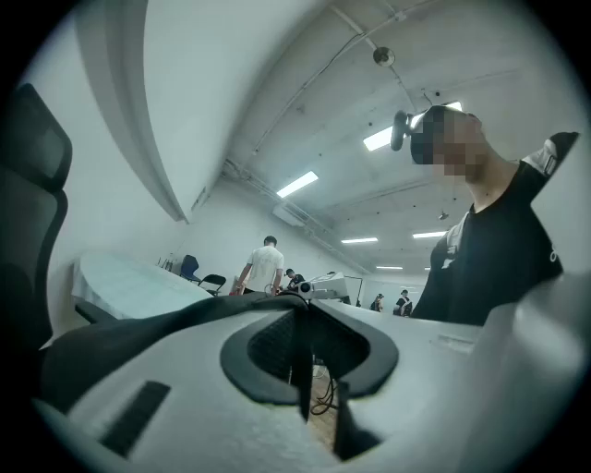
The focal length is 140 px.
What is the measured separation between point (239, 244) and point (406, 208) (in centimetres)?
479.5

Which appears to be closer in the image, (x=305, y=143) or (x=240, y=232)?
(x=305, y=143)

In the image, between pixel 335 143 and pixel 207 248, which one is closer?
pixel 335 143

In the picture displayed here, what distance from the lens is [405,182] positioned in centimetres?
253.4

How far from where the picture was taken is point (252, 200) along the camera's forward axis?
13.560 ft

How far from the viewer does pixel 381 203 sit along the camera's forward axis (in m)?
3.45

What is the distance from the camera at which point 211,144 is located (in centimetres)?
147.5

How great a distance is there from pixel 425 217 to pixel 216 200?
603.9 centimetres

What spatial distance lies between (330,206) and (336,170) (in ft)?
4.79

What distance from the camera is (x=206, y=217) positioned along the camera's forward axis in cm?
330.0

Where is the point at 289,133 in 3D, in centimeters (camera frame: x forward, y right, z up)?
(226.0, -14.7, 190.7)

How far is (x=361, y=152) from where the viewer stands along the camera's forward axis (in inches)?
89.97

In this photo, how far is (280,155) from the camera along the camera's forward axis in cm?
280.7

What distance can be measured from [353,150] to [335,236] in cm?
327.7

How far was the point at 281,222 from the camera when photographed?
15.269 feet

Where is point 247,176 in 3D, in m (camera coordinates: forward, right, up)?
(3.380, -1.292, 1.538)

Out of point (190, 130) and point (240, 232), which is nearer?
point (190, 130)
